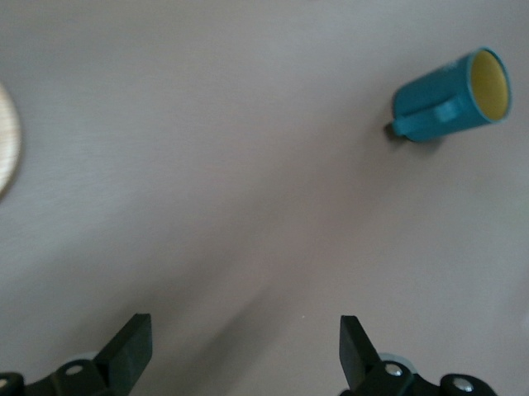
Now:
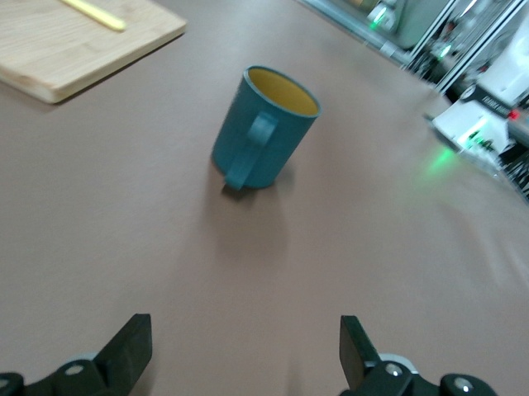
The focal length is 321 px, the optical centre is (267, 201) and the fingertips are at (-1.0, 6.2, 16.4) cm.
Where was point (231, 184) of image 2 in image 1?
[394, 127]
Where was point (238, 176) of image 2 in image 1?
[405, 126]
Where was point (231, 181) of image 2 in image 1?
[396, 126]
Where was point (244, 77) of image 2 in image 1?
[469, 55]
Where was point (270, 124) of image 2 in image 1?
[457, 110]
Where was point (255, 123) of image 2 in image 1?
[447, 103]
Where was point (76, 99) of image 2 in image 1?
out of view
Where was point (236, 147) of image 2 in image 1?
[419, 106]
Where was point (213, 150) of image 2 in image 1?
[398, 91]
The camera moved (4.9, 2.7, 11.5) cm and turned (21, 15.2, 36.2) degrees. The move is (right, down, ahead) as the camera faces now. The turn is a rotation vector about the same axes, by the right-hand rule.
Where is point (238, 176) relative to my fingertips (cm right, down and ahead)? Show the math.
In image 1: (405, 126)
Lens distortion: small
Without the rotation = (405, 126) rotated by (-21, -15.2, -36.2) degrees = (285, 204)
Disparity in x = 285 - 238 = 47 px
Pixels from centre = 285 - 267 = 18 px
Depth = (focal length * move right - pixels from centre * move ahead) / disparity = (321 * 4.9 - 18 * 11.5) / 47 = (1572.9 - 207) / 47 = 1365.9 / 47 = 29.1 cm
Right of the camera = (x - centre x) * depth / focal length = (238 - 267) * 29.1 / 321 = -2.6 cm
Down from the camera = (y - centre y) * depth / focal length = (176 - 201) * 29.1 / 321 = -2.3 cm
Offset = (right, down, depth) - fingertips = (-2.6, -2.3, 29.1) - (-1.0, 6.2, 16.4) = (-1.6, -8.5, 12.7) cm
Between the fingers? no
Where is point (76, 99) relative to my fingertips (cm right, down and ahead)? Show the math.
In image 1: out of view, so can't triangulate
Depth by eye ~ 30.0 cm
Right of the camera ~ -18.0 cm
Down from the camera ~ -9.7 cm
Offset = (right, down, depth) - fingertips = (-18.0, -9.7, 30.0) - (-1.0, 6.2, 16.4) = (-17.0, -15.9, 13.6) cm
Between the fingers? no
